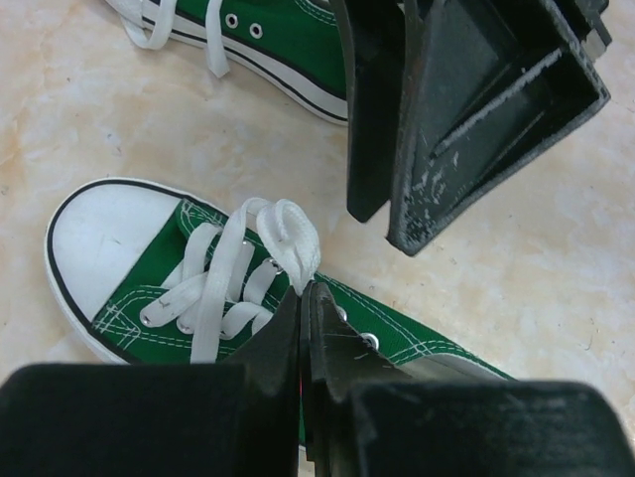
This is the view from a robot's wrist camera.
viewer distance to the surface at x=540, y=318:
10.1 in
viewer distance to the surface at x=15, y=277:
8.7 in
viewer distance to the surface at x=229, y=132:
11.0 in
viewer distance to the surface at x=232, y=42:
10.9 in
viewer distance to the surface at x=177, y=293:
7.0 in
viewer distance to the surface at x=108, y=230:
7.7 in
